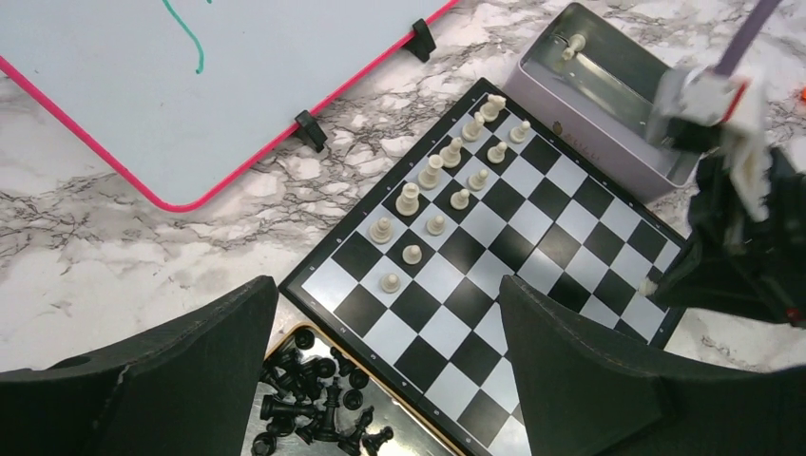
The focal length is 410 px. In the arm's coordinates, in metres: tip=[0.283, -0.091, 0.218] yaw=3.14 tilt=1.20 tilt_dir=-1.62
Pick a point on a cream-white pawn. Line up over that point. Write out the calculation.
Cream-white pawn: pixel (407, 203)
Going straight down, the gripper lands at: (366, 333)
Gap right in the picture ~ 0.030 m
Gap up in the picture ~ 0.103 m
Picture right, in the arm's axes = (cos(yaw), sin(yaw)) = (cos(3.14), sin(3.14)) = (-1.000, 0.002)
Picture up, in the arm's axes = (-sin(yaw), cos(yaw)) = (-0.002, -1.000)
Move = gap right * picture right + gap up * picture up = 0.030 * (-1.000, 0.002) + 0.103 * (-0.002, -1.000) = (-0.030, -0.103) m
New position = tip + move = (0.283, -0.091) + (-0.030, -0.103) = (0.253, -0.194) m
Length of the move = sqrt((-0.030)**2 + (-0.103)**2) = 0.107 m
Already lined up (within 0.02 m)? 0.107 >= 0.02, so no
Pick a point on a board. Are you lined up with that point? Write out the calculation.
Board: pixel (552, 227)
Going straight down, the gripper lands at: (366, 333)
Gap right in the picture ~ 0.166 m
Gap up in the picture ~ 0.094 m
Picture right, in the arm's axes = (cos(yaw), sin(yaw)) = (cos(3.14), sin(3.14)) = (-1.000, 0.002)
Picture up, in the arm's axes = (-sin(yaw), cos(yaw)) = (-0.002, -1.000)
Move = gap right * picture right + gap up * picture up = 0.166 * (-1.000, 0.002) + 0.094 * (-0.002, -1.000) = (-0.166, -0.094) m
New position = tip + move = (0.283, -0.091) + (-0.166, -0.094) = (0.117, -0.185) m
Length of the move = sqrt((-0.166)**2 + (-0.094)**2) = 0.191 m
Lined up (within 0.02 m)? 0.191 >= 0.02, so no
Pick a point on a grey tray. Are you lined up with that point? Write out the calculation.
Grey tray: pixel (585, 94)
Going straight down, the gripper lands at: (366, 333)
Gap right in the picture ~ 0.227 m
Gap up in the picture ~ 0.250 m
Picture right, in the arm's axes = (cos(yaw), sin(yaw)) = (cos(3.14), sin(3.14)) = (-1.000, 0.002)
Picture up, in the arm's axes = (-sin(yaw), cos(yaw)) = (-0.002, -1.000)
Move = gap right * picture right + gap up * picture up = 0.227 * (-1.000, 0.002) + 0.250 * (-0.002, -1.000) = (-0.228, -0.250) m
New position = tip + move = (0.283, -0.091) + (-0.228, -0.250) = (0.055, -0.341) m
Length of the move = sqrt((-0.228)**2 + (-0.250)**2) = 0.338 m
Lined up (within 0.02 m)? 0.338 >= 0.02, so no
